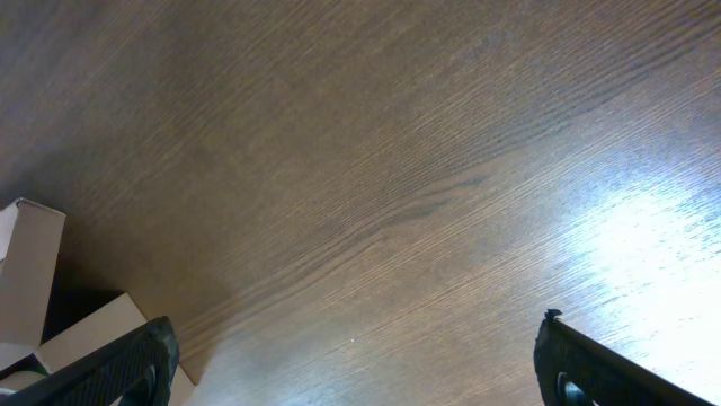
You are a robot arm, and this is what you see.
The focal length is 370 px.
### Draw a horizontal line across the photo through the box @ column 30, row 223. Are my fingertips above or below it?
below

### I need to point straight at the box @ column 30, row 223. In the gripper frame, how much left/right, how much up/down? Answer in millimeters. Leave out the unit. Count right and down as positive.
-311, 91

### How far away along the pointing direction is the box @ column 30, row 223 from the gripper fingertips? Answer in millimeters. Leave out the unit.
230

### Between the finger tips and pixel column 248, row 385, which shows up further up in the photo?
the finger tips

